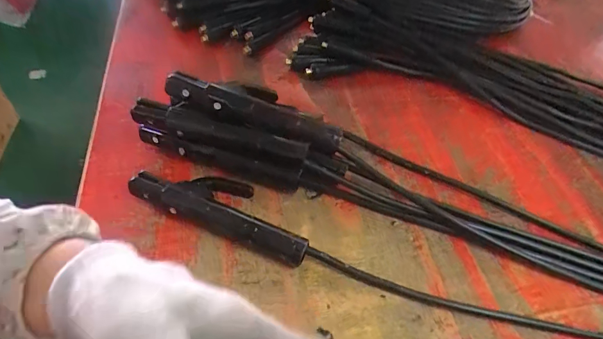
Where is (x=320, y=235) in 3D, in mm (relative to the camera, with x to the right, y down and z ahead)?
(20, 69, 391)

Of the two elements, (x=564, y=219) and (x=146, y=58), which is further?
(x=146, y=58)

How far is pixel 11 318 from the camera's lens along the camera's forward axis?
0.210 metres

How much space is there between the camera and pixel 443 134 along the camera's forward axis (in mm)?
494

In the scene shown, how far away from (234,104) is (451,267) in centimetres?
28.2

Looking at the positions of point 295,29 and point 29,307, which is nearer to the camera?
point 29,307

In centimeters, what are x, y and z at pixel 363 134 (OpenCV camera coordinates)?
(8.2, -4.7, 50.0)

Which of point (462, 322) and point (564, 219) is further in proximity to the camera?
point (564, 219)

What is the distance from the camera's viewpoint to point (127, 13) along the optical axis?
738mm

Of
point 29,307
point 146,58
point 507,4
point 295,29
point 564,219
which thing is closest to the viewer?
point 29,307

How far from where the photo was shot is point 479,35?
0.645 meters

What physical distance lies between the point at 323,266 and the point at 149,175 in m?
0.199

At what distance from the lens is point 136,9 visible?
2.277 feet

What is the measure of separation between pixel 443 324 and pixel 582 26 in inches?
29.77

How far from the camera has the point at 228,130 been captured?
0.395m

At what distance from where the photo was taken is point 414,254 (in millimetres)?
391

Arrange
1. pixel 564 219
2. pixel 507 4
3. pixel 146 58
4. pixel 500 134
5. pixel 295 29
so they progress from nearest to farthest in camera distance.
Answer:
pixel 564 219 < pixel 500 134 < pixel 295 29 < pixel 507 4 < pixel 146 58

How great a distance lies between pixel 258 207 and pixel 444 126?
27.7cm

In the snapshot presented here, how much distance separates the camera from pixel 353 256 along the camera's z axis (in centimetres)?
38.2

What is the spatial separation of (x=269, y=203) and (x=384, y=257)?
0.134 metres

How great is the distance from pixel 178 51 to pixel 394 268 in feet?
1.980

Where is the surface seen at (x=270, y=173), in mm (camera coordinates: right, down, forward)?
(-35, 4, 420)

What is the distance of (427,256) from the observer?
0.392m
